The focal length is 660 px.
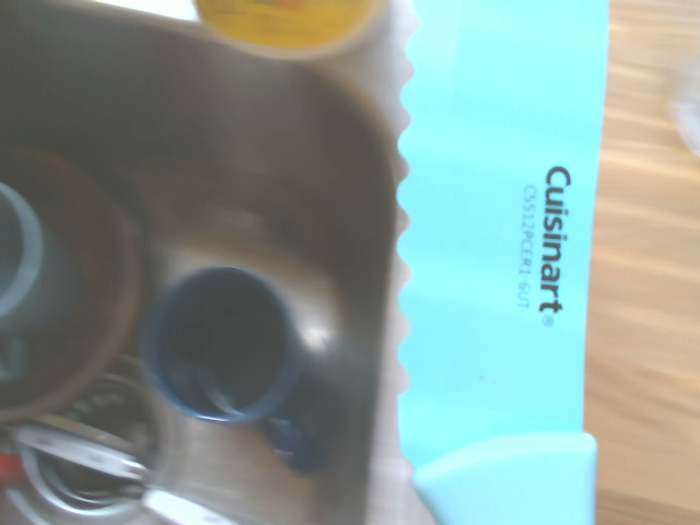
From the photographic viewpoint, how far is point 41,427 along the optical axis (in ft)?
1.371

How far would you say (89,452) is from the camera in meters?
0.412

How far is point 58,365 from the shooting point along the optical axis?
419 millimetres

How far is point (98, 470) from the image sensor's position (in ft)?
1.356

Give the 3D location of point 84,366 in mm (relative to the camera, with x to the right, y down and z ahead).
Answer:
(-168, 70, 420)

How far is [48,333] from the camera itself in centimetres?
42.1

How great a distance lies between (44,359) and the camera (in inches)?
16.53

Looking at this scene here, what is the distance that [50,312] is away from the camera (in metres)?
0.405

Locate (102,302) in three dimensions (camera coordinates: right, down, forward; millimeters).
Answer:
(-160, 30, 428)

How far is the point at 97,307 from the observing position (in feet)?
1.401

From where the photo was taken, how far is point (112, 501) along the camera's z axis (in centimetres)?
40.8

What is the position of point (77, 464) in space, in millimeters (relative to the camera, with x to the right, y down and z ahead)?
(-170, 129, 415)
